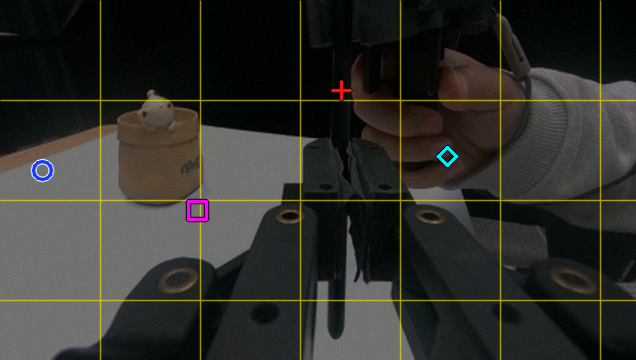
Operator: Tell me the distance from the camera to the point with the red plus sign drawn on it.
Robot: The camera is 10.2 cm from the point with the red plus sign drawn on it.
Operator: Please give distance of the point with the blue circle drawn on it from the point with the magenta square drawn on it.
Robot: 21.2 cm or so.
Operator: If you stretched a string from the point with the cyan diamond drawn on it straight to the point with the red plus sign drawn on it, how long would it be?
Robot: Looks like 11.0 cm.
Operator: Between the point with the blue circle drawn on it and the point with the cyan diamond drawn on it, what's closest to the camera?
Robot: The point with the cyan diamond drawn on it is nearer.
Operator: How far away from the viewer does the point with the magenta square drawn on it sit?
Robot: Somewhere near 31.4 cm.
